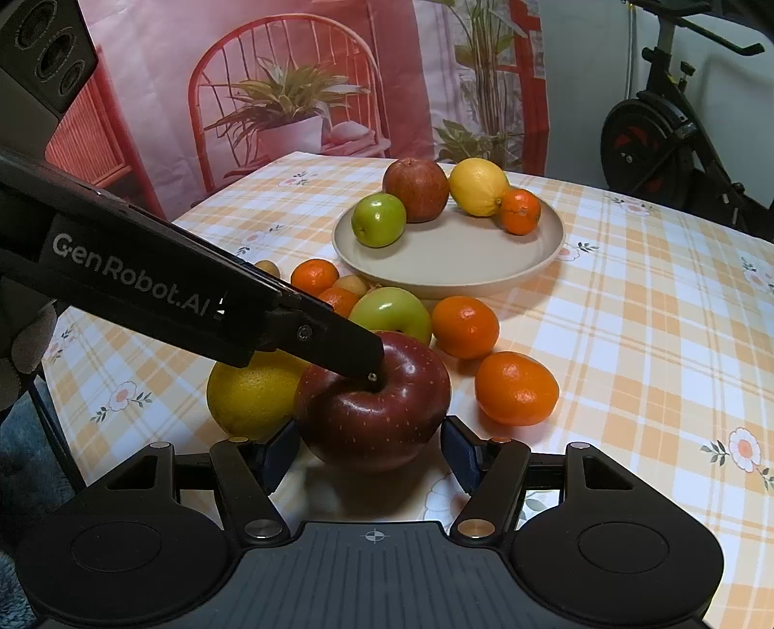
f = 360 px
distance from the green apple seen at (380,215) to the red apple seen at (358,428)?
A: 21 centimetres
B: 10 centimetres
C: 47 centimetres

A: 21 centimetres

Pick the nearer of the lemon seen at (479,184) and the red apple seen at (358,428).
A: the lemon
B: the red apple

B: the red apple

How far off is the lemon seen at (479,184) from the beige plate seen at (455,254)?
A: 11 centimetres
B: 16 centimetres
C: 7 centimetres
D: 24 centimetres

C: 7 centimetres

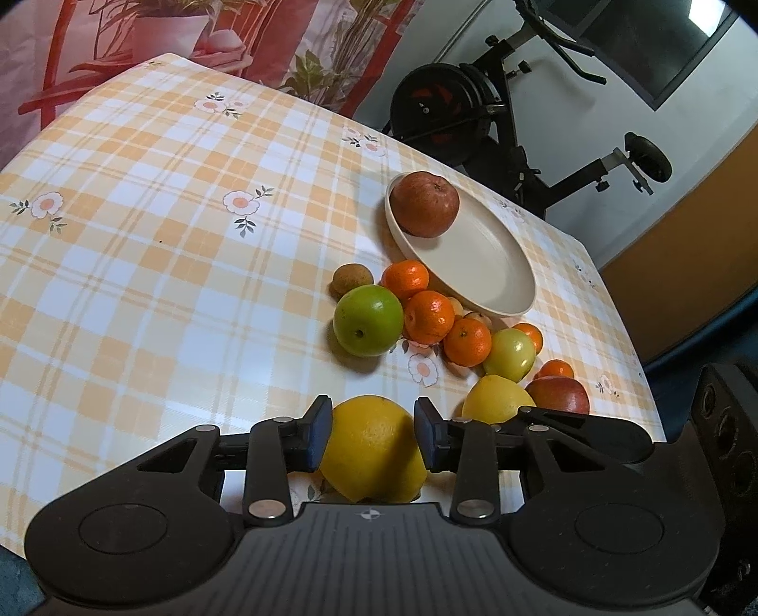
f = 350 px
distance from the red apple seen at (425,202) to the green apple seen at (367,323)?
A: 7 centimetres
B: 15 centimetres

B: 15 centimetres

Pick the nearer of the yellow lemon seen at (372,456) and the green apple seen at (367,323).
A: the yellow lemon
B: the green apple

A: the yellow lemon

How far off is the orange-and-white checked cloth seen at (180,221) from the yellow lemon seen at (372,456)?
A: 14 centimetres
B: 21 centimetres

B: 21 centimetres

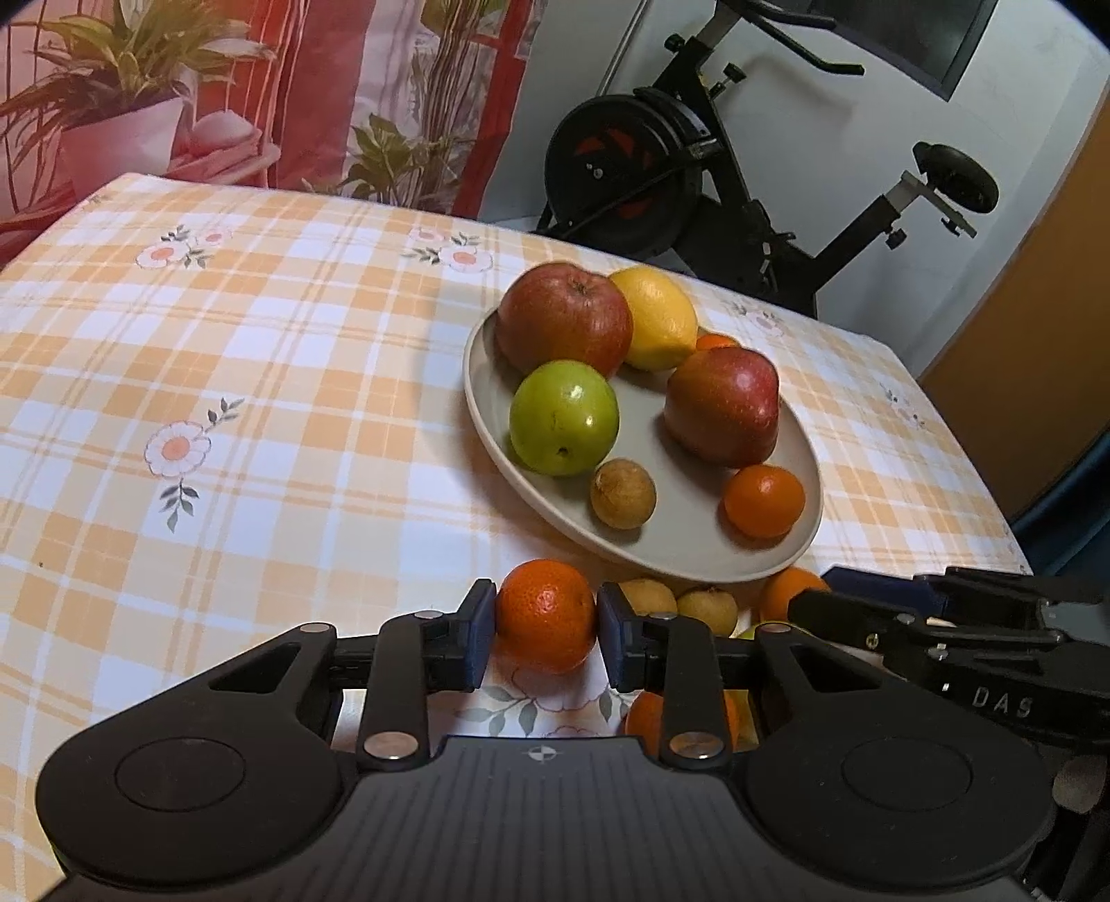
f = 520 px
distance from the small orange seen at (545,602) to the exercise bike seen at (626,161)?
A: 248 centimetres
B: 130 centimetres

B: 130 centimetres

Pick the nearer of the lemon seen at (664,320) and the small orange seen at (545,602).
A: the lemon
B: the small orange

B: the small orange

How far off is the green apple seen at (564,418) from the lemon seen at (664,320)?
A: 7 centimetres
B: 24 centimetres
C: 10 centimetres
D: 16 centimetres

C: 10 centimetres

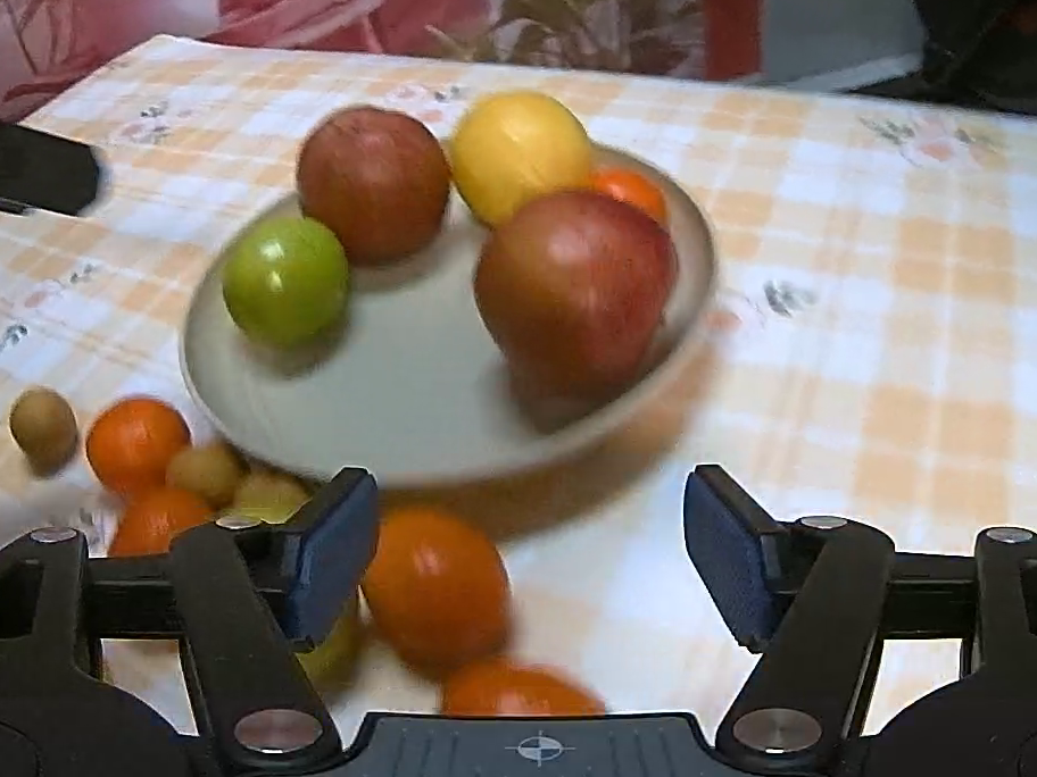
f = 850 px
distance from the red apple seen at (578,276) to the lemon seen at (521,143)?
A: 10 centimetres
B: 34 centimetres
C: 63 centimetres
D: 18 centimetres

A: 10 centimetres

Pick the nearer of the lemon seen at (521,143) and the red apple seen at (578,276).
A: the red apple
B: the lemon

A: the red apple

